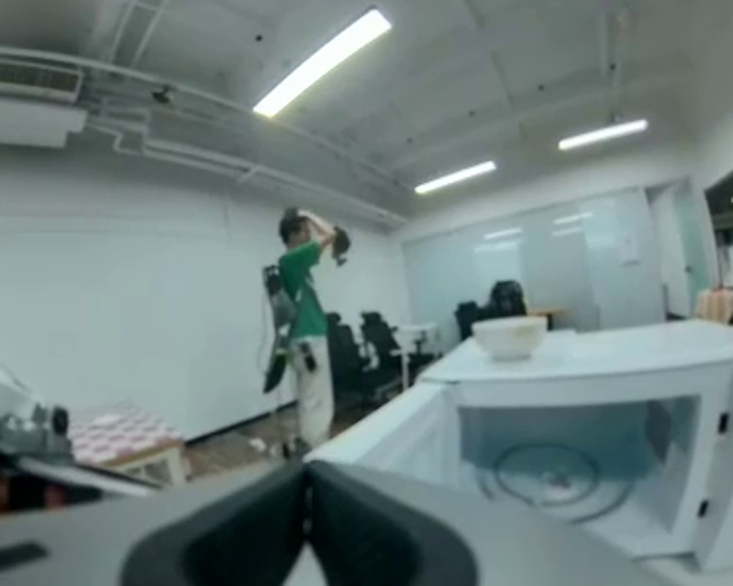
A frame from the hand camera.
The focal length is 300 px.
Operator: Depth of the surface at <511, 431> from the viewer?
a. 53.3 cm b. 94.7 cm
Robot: a. 53.3 cm
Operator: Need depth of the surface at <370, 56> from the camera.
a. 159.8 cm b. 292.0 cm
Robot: b. 292.0 cm
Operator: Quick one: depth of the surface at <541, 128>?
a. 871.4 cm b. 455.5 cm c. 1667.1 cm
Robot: b. 455.5 cm
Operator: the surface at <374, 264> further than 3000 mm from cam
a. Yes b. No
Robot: a. Yes
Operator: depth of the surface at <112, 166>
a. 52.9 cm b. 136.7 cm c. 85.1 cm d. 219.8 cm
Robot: d. 219.8 cm
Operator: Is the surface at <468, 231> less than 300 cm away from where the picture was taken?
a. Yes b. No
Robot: b. No
